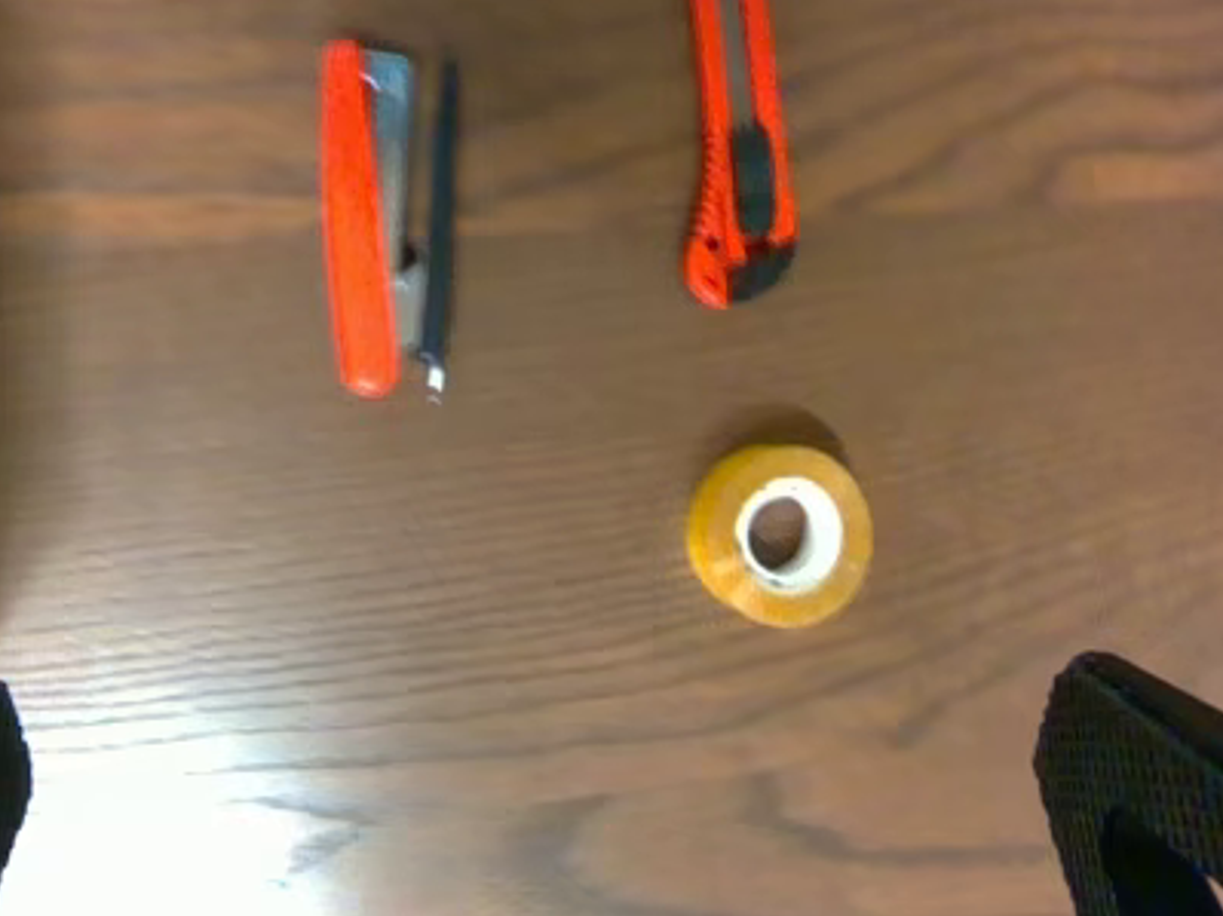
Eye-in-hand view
To head to the red box cutter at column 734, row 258, should the yellow tape roll move down or up in the image? Answer in JSON. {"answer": "up"}
At a 4 cm opening, is the yellow tape roll too wide for the gripper fingers? Answer in JSON. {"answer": true}
